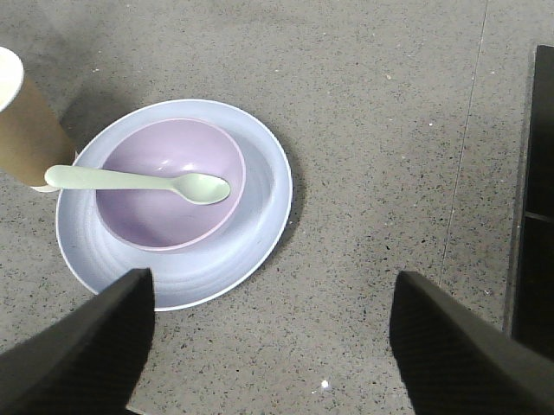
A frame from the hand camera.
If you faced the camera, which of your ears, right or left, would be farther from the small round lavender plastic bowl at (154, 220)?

Left.

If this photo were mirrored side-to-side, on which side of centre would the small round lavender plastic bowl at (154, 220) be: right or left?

Right.

